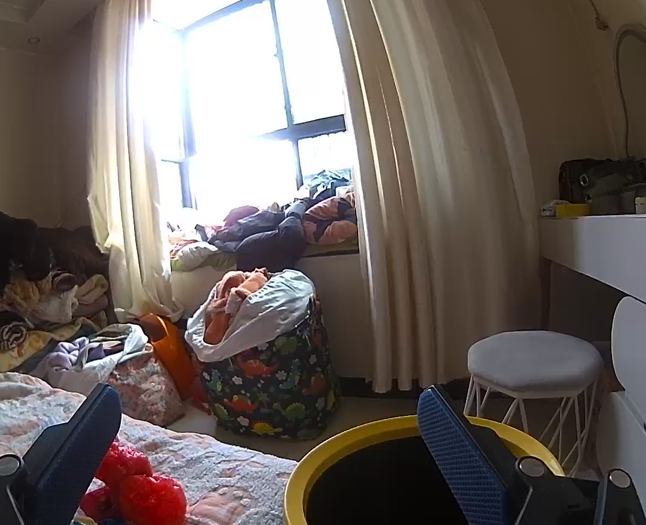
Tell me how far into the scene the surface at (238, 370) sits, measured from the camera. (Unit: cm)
approximately 119.9 cm
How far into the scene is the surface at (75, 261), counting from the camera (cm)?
approximately 162.3 cm
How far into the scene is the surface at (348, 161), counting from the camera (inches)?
approximately 87.5 in
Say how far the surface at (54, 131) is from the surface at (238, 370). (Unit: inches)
approximately 99.2 in
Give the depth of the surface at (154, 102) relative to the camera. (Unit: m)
approximately 1.746 m
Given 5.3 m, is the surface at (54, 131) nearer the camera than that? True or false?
true
